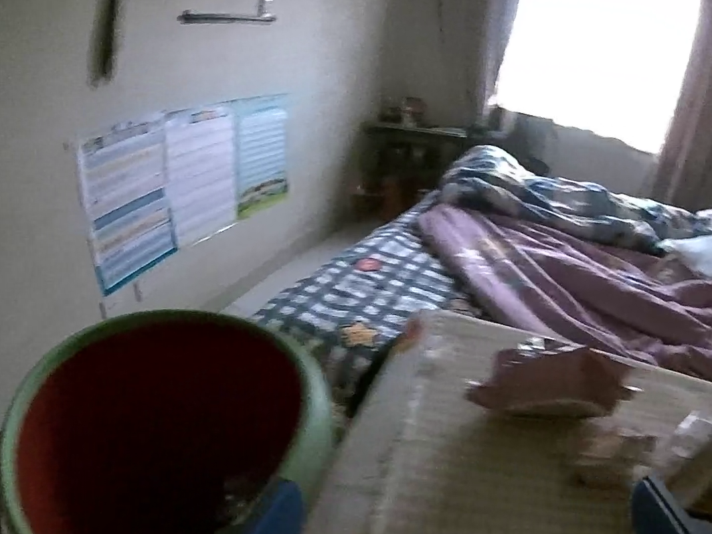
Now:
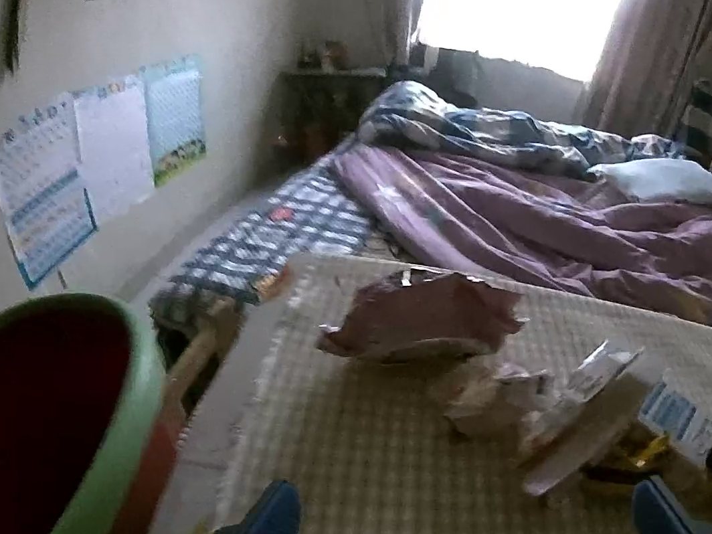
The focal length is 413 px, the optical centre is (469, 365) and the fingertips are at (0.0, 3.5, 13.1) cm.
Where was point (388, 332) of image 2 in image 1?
[526, 390]
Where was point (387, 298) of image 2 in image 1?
[529, 362]
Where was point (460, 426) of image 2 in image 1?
[584, 473]
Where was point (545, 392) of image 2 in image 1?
[650, 449]
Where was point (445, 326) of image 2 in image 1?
[573, 389]
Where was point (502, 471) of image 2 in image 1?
[614, 512]
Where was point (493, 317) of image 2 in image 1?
[611, 385]
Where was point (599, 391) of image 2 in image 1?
[700, 449]
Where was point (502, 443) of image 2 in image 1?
[613, 490]
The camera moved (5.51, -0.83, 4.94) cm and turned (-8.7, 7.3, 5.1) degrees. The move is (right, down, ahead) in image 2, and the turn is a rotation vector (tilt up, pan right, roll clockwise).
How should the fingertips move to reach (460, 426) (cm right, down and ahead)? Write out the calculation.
In image 1: (584, 473)
Lens distortion: too large to triangulate
Estimated depth ≈ 24.5 cm
Right of the camera = (x - centre x) × depth / focal length = (460 - 469) × 24.5 / 413 = -0.5 cm
Down from the camera = (y - centre y) × depth / focal length = (426 - 365) × 24.5 / 413 = 3.6 cm
From the fingertips = (right, down, depth) - fingertips = (-0.5, 3.6, 24.5) - (0.0, 3.5, 13.1) = (-0.5, 0.1, 11.4) cm
Between the fingers? no
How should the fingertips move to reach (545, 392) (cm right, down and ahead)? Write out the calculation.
In image 1: (650, 449)
Lens distortion: too large to triangulate
Estimated depth ≈ 25.0 cm
Right of the camera = (x - centre x) × depth / focal length = (545 - 469) × 25.0 / 413 = 4.6 cm
Down from the camera = (y - centre y) × depth / focal length = (392 - 365) × 25.0 / 413 = 1.6 cm
From the fingertips = (right, down, depth) - fingertips = (4.6, 1.6, 25.0) - (0.0, 3.5, 13.1) = (4.6, -1.9, 11.9) cm
Between the fingers? no
